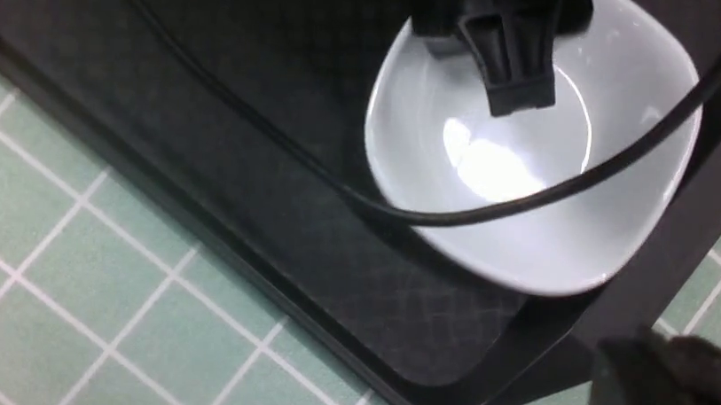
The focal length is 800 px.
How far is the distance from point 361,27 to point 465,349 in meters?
0.15

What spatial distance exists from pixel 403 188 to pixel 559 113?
82 millimetres

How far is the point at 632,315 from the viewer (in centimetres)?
33.3

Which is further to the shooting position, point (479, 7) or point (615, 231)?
point (615, 231)

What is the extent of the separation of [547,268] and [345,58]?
124 mm

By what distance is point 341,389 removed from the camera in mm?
344

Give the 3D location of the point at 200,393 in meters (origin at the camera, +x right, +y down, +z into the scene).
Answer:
(-0.066, 0.080, 0.337)

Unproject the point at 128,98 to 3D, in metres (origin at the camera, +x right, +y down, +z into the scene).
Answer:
(-0.097, -0.044, 0.336)

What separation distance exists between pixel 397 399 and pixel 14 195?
179 millimetres

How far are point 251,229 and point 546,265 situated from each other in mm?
123

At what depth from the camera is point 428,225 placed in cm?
32.9

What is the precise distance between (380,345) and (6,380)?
0.15 meters

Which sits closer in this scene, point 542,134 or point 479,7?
point 479,7

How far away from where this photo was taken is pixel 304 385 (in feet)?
1.12

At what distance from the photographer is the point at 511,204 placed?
34.0 cm

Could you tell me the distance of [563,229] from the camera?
1.120ft

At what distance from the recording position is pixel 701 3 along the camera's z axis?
0.37 m

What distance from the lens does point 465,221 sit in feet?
1.09

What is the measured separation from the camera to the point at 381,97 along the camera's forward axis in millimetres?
324

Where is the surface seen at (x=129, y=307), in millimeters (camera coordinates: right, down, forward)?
(-96, 43, 335)
